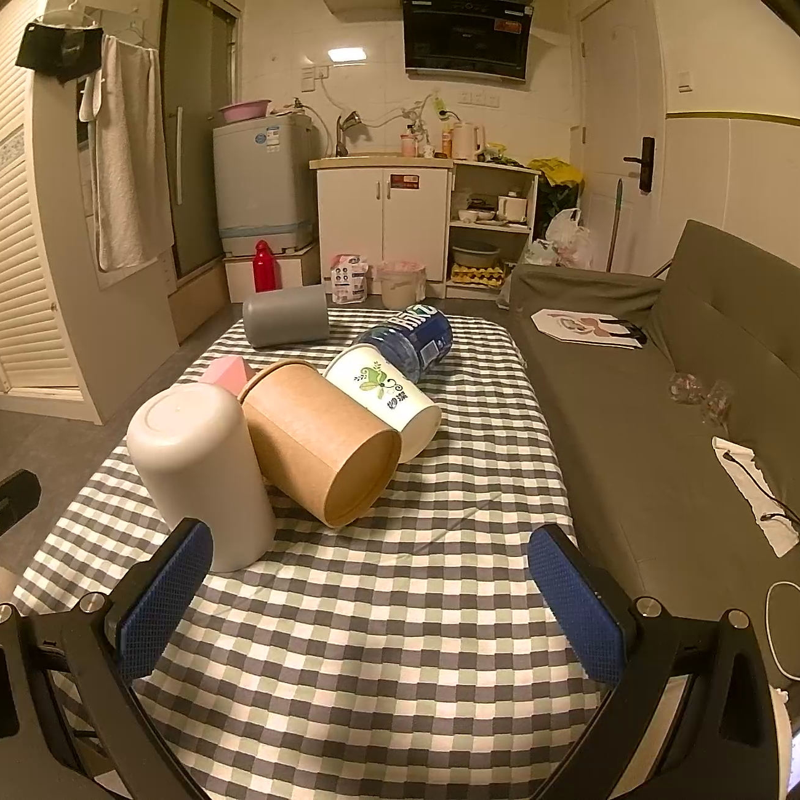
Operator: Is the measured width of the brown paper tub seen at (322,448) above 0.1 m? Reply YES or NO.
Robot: NO
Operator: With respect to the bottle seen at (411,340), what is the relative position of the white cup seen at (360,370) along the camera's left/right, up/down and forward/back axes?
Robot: 0.044 m left, then 0.034 m down, then 0.053 m back
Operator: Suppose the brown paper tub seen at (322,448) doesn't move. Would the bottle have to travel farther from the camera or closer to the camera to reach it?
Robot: closer
